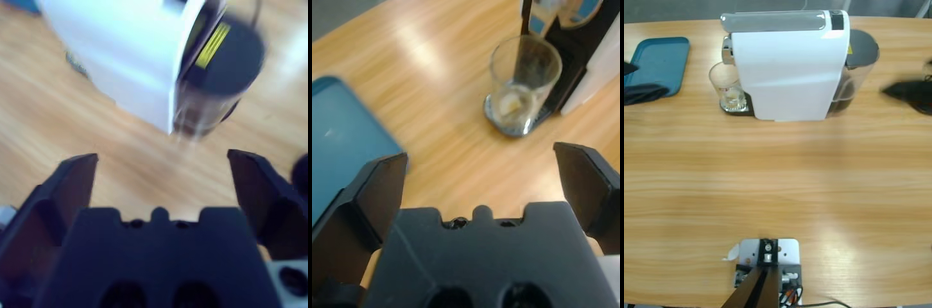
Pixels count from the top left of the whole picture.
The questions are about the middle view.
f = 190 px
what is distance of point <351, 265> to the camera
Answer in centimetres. Roughly 7.4 cm.
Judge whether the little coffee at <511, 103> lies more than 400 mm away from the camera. nope
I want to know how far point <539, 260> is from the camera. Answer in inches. Its depth is about 1.6 in.
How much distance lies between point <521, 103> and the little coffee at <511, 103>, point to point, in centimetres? 1.0 cm
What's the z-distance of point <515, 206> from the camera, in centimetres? Somewhere near 24.9 cm.
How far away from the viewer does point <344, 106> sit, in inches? I'd say 12.8 in.
